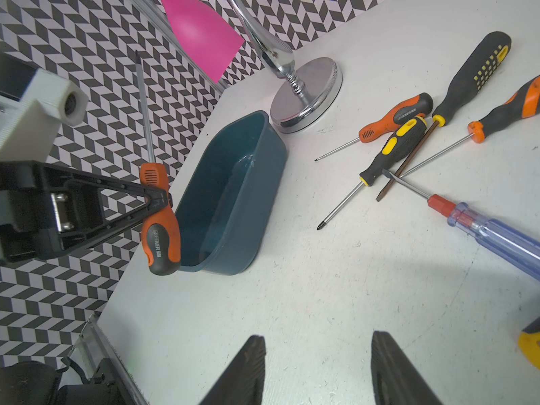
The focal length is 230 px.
Prompt: How far into the scene is the spot at (234, 123), counting from the camera, in centimetres?
Response: 39.5

Prompt: Measure how much further back the spot at (88, 72) is relative to the spot at (435, 71). Report lengths in centimetres.
Response: 33.2

Prompt: What's the range from the camera to the spot at (386, 79), in centimetres?
Response: 30.0

